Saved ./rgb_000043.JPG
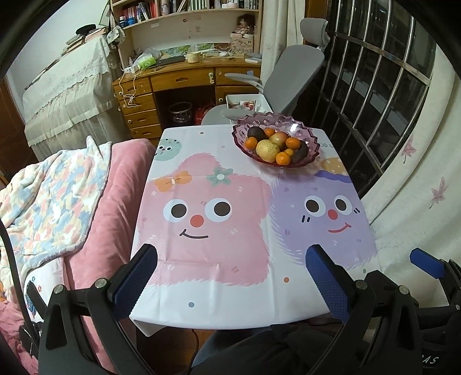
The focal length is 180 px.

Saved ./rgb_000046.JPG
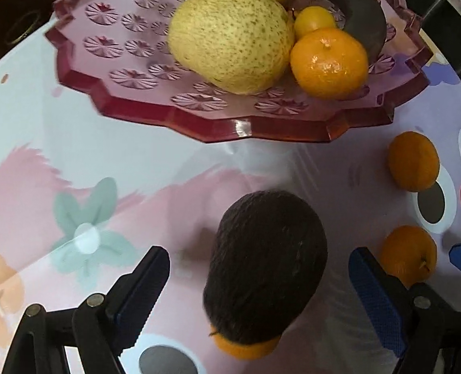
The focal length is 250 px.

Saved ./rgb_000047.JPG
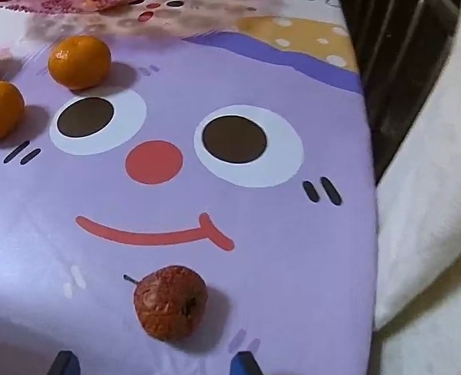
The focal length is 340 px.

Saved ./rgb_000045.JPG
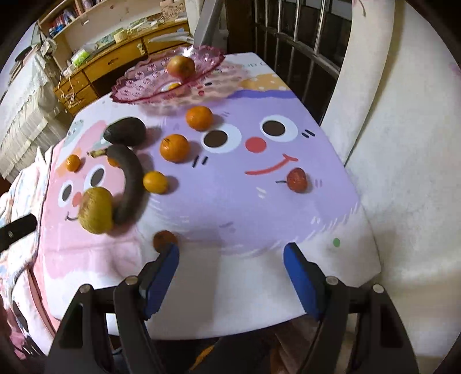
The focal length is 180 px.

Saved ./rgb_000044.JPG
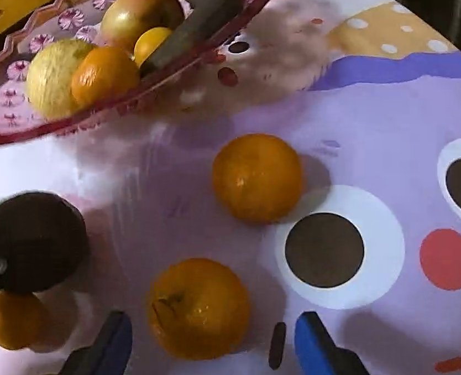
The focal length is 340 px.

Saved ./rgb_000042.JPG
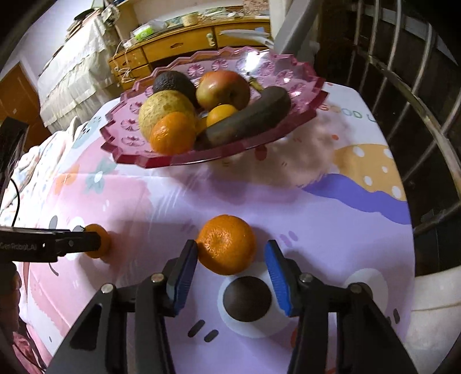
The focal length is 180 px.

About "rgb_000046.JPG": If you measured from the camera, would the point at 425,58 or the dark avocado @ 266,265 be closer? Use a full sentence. Of the point at 425,58 and the dark avocado @ 266,265, the shallower in depth is the dark avocado @ 266,265.
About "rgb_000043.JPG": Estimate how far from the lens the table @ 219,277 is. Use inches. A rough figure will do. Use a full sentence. From where the picture was taken, the table @ 219,277 is about 14 inches away.
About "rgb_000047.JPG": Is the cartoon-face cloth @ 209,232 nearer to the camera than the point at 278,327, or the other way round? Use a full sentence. Of the point at 278,327 and the cartoon-face cloth @ 209,232, nearest the camera position is the point at 278,327.
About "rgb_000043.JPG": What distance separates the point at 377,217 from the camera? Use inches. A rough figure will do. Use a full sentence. The distance between the lens and the point at 377,217 is 15 inches.
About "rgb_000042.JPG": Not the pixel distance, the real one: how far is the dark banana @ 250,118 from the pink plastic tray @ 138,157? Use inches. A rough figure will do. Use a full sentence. As the crow flies, the dark banana @ 250,118 to the pink plastic tray @ 138,157 is 4 inches.
